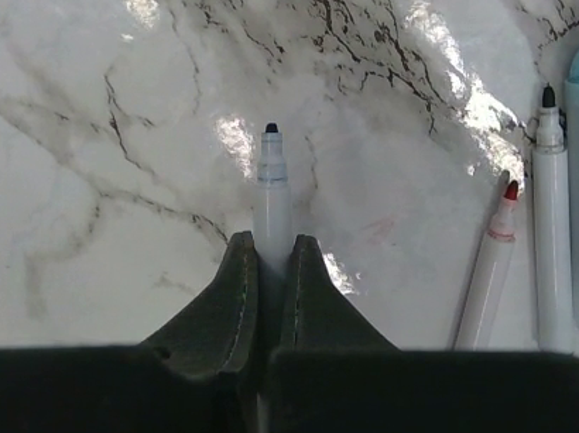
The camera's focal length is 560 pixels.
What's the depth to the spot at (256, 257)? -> About 12.7cm from the camera.
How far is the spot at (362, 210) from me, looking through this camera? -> 16.7cm.
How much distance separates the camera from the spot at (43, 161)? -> 17.0cm from the camera.
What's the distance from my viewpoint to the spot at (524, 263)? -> 17.0cm from the camera.
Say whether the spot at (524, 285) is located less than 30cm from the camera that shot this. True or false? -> true
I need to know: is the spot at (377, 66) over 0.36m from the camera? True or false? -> false
